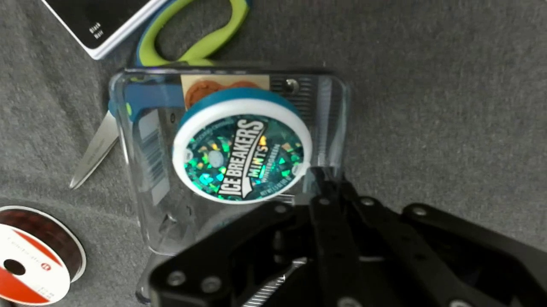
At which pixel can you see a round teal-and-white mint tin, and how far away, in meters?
(241, 149), 0.165 meters

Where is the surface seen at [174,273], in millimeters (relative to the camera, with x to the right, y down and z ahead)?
(-27, 32, 85)

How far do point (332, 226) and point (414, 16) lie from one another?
15.4 centimetres

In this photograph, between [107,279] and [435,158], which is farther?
[107,279]

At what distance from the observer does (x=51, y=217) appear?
28.3 centimetres

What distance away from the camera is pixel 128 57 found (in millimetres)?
214

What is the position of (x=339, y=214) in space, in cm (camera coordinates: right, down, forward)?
(2.4, 2.2, 11.4)

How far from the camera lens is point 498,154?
0.23 m

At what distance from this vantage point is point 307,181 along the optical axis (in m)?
0.17

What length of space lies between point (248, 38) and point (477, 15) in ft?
0.46

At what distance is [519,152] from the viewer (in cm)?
22.6

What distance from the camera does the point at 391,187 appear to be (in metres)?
0.25

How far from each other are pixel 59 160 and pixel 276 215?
22.6cm

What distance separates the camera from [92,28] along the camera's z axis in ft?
0.61

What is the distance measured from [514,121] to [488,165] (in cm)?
3.5

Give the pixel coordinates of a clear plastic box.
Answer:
(147, 230)

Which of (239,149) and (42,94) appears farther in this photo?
(42,94)

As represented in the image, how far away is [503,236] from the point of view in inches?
4.15

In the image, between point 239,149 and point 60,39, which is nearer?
point 239,149
